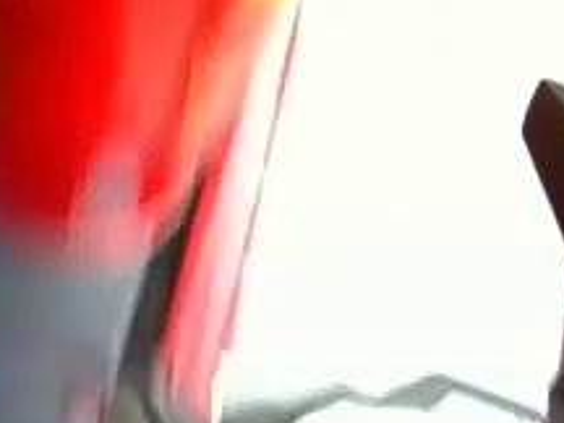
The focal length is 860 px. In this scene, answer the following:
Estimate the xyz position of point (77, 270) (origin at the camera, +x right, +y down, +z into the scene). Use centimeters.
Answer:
(-5.0, 1.5, 20.6)

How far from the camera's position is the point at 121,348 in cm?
20.3

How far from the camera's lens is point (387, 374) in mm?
1191

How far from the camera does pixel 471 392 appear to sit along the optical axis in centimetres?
107.9

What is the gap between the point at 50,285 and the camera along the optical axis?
0.203 metres

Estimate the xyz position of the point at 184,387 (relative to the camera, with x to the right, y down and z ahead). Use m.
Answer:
(-0.024, 0.043, 0.214)

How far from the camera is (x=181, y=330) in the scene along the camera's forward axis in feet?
0.699

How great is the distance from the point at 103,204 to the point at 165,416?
0.169 ft

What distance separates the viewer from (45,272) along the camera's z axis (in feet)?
0.667

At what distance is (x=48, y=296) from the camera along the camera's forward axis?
201mm

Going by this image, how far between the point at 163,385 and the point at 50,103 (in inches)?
3.03

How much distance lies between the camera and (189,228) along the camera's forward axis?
8.68 inches

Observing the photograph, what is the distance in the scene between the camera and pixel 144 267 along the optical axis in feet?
0.696

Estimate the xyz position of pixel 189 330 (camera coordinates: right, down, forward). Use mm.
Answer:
(-24, 30, 218)
